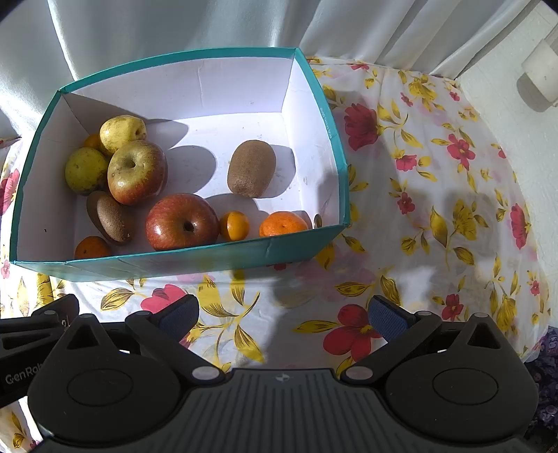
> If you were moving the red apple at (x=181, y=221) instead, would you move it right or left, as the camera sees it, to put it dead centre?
right
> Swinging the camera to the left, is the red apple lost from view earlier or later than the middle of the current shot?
later
